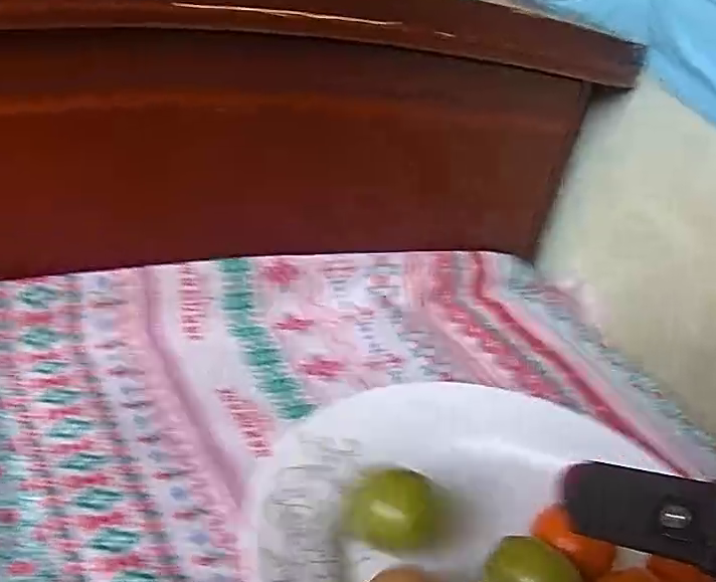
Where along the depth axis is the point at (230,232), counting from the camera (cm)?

Estimated at 34.1 centimeters.

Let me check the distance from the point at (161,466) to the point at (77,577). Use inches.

Approximately 2.3 inches.

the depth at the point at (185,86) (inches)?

I'd estimate 11.4 inches.

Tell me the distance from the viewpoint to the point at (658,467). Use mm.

309 millimeters from the camera.

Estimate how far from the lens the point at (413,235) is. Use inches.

It's roughly 16.1 inches from the lens.

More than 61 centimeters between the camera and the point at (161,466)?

No.

